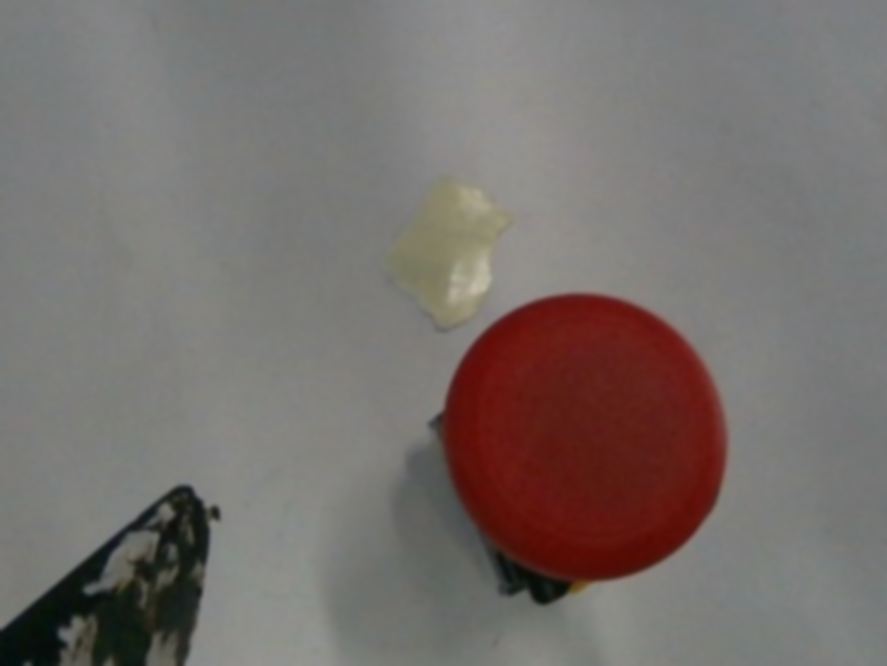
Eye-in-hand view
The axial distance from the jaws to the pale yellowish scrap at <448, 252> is 0.10 m.
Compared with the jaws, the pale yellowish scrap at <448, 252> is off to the left.
